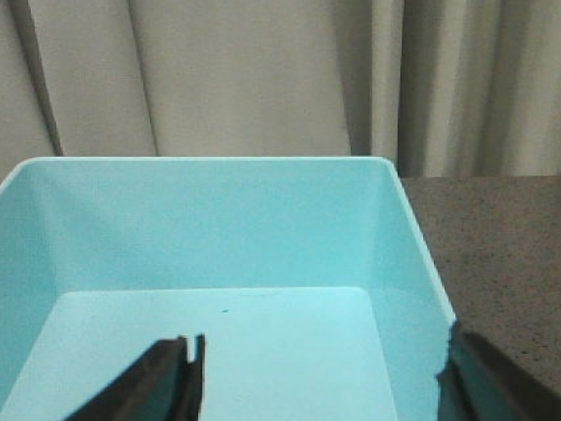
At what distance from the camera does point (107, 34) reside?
567 mm

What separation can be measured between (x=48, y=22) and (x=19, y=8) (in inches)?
1.45

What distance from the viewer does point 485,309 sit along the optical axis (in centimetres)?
45.6

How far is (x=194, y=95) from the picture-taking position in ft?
2.040

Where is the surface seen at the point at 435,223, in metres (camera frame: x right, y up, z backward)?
(0.137, -0.011, -0.572)

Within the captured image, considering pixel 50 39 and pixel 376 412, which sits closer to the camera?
pixel 376 412

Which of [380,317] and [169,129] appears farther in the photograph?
[169,129]

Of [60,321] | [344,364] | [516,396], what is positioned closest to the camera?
[516,396]

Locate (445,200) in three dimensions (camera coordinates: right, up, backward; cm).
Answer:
(15.5, 1.0, -61.3)

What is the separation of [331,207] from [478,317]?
5.03 inches

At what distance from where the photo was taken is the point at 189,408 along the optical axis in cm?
11.1

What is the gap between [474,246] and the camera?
53.6 cm

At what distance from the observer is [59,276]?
46.5cm

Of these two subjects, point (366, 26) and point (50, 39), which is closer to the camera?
point (50, 39)

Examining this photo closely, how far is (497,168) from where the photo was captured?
688 mm

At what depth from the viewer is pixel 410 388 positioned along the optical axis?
33.1cm

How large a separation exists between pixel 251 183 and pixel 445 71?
0.283 meters

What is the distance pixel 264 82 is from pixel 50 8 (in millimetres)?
186

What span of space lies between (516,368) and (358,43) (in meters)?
0.547

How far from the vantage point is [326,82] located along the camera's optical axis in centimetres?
60.8

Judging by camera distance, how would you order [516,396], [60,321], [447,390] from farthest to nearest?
[60,321]
[447,390]
[516,396]

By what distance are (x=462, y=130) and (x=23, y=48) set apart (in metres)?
0.419

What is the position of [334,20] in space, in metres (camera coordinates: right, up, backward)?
(0.048, 0.170, -0.591)
